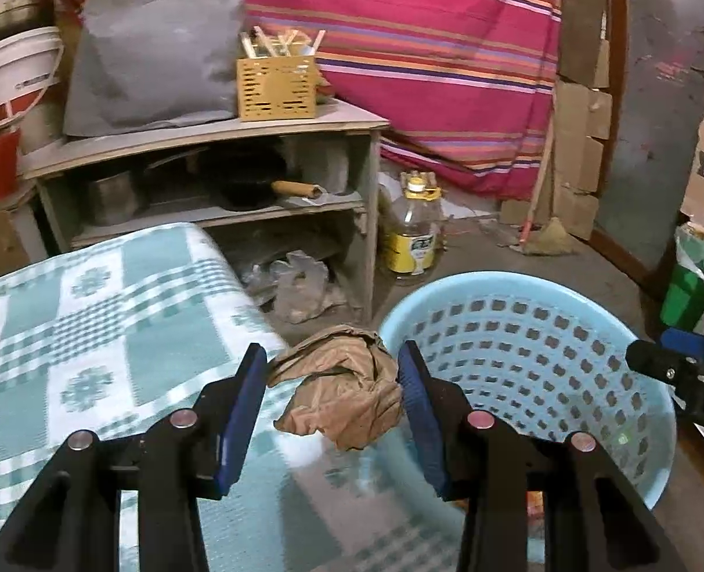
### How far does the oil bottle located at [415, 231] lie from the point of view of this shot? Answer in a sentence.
That's 107.5 cm.

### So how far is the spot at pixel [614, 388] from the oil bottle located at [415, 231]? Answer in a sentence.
It's about 86.4 cm.

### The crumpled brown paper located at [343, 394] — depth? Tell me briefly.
12.1 cm.

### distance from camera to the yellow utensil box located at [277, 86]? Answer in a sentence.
The depth is 60.7 cm.

